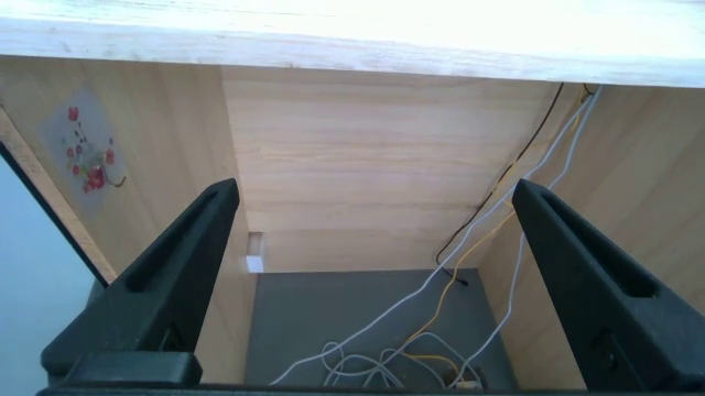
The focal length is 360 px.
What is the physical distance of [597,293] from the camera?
3.52 inches

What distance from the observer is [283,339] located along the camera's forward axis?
0.96 metres

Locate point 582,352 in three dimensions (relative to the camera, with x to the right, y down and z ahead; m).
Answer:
(0.061, 0.037, 0.096)

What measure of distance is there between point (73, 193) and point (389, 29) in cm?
23.6

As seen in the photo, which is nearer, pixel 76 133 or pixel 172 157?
pixel 76 133

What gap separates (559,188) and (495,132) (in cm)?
19.5

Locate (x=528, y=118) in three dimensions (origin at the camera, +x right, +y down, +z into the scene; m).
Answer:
(0.361, -0.196, 0.738)

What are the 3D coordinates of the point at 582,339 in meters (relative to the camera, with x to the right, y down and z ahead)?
(0.061, 0.034, 0.096)

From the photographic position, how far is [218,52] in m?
0.19

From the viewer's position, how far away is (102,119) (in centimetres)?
27.7

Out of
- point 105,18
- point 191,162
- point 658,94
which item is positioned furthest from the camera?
point 658,94

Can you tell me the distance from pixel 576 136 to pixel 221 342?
2.698 feet

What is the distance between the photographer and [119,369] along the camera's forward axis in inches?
2.51

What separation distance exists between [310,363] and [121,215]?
2.428 ft

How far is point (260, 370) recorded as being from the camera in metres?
0.92

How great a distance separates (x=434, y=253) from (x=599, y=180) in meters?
0.49

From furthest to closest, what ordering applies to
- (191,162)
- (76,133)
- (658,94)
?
(658,94)
(191,162)
(76,133)

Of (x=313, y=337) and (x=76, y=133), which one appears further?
(x=313, y=337)

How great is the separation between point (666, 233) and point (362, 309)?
703 mm

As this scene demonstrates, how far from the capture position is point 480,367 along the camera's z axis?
38.33 inches

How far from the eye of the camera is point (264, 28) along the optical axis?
0.19 meters

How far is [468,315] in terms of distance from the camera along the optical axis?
105.2cm

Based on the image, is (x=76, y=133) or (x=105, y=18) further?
(x=76, y=133)
